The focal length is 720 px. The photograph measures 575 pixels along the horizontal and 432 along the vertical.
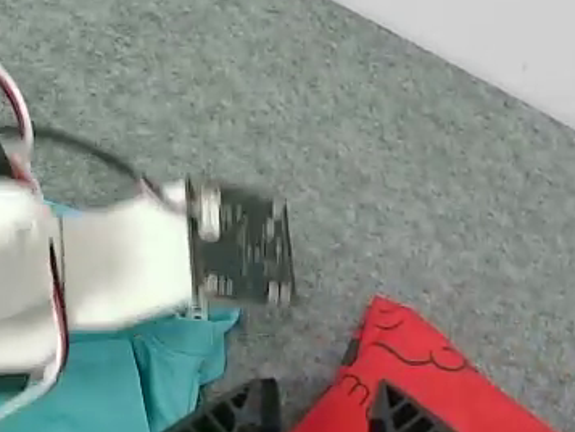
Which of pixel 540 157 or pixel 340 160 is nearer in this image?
pixel 340 160

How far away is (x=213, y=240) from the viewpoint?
0.221 metres

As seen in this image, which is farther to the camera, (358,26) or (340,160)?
(358,26)

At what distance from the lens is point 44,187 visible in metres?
0.387

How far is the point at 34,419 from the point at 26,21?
22.6cm

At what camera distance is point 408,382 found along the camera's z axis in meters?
0.400

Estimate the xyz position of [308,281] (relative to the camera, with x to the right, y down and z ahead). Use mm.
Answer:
(12, 39, 433)

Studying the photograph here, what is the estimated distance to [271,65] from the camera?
50.2cm

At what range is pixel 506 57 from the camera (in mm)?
592

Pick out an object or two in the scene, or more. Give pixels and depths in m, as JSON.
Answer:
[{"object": "red shirt", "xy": [483, 403], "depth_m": 0.414}]

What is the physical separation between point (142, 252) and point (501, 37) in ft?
1.457

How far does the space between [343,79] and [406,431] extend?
0.435 meters

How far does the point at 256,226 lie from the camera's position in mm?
228

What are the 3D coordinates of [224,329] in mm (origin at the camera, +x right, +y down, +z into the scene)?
(-32, 58, 369)

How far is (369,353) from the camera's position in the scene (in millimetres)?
399

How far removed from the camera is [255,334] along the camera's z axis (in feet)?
1.312

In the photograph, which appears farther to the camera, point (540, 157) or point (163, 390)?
point (540, 157)

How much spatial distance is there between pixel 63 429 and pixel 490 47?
434 mm
